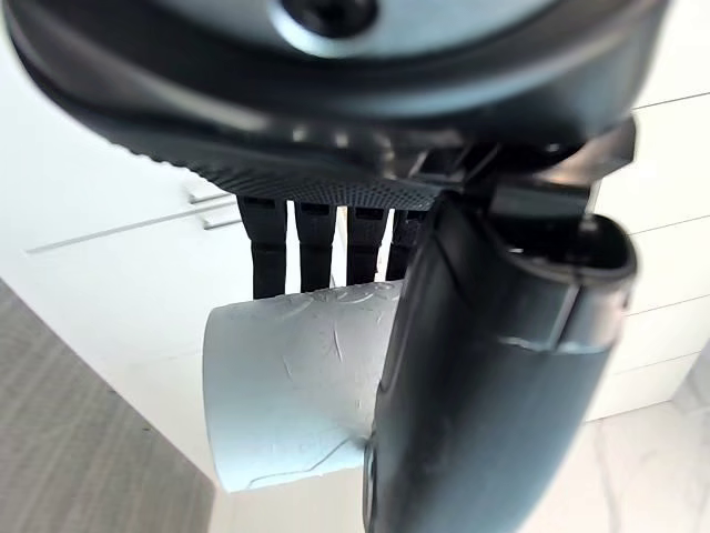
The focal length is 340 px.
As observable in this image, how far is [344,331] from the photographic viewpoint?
116 mm

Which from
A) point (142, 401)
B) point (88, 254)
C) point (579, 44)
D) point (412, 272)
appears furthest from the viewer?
point (142, 401)

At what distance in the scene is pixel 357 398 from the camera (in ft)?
0.354

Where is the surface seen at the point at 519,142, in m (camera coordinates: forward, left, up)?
(0.055, -0.024, 0.022)

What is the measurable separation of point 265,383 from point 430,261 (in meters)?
0.073

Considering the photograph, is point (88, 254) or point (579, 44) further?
point (88, 254)

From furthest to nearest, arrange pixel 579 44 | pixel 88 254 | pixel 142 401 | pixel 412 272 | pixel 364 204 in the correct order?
pixel 142 401 → pixel 88 254 → pixel 364 204 → pixel 412 272 → pixel 579 44

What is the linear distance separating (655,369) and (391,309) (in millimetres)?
1381

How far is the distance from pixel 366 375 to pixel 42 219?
0.751m

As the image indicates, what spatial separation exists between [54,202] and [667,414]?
180.2 cm

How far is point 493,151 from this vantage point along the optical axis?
0.056 meters

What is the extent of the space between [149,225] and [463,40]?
70.3 centimetres

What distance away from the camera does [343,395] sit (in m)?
0.108

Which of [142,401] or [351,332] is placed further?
[142,401]

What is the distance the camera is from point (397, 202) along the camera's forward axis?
10.2cm

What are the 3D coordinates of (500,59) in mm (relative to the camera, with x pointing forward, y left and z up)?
(46, -18, 30)

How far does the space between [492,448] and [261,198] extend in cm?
9.7

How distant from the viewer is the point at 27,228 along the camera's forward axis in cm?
58.7

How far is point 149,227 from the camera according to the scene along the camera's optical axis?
61.2 centimetres

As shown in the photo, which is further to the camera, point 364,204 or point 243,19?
point 364,204

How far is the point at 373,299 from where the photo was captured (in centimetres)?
12.3

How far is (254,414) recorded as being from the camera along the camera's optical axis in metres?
0.106

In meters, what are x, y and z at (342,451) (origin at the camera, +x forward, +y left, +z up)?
(0.103, 0.009, -0.053)
